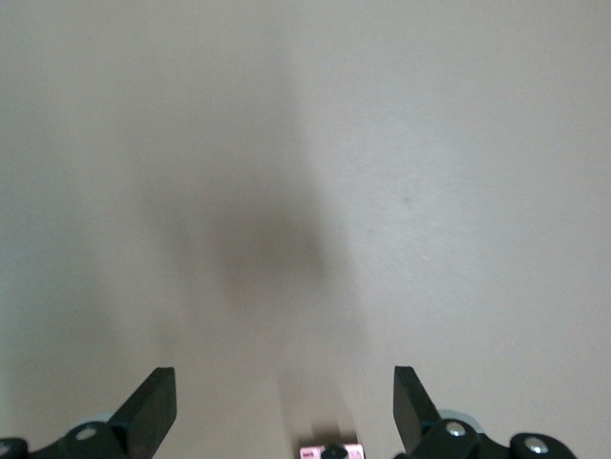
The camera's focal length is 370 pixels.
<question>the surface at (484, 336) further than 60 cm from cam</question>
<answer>No</answer>
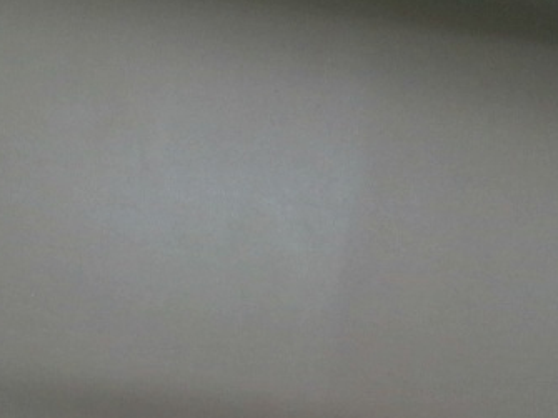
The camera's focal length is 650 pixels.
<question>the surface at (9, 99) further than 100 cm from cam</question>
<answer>No</answer>
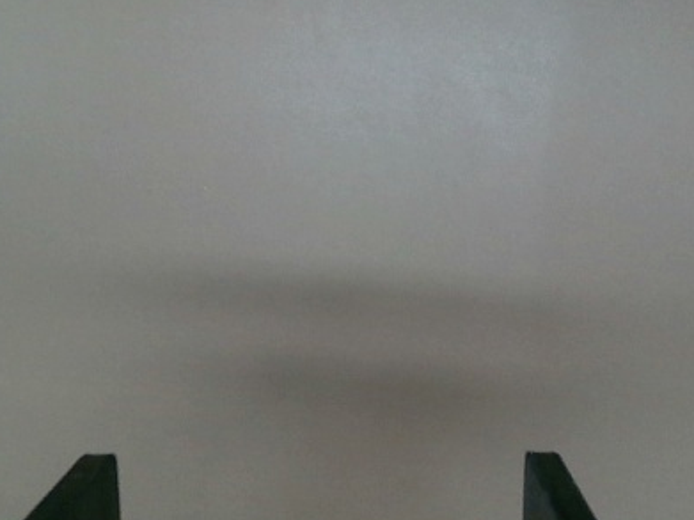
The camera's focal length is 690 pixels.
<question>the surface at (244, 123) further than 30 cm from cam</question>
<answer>Yes</answer>
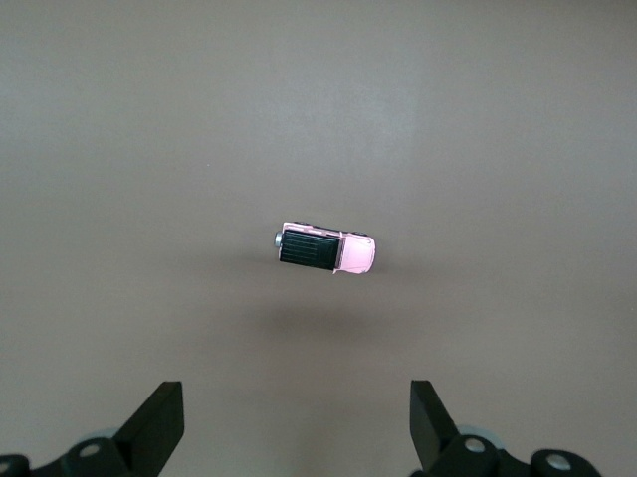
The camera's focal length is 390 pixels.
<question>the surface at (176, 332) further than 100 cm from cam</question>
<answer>No</answer>
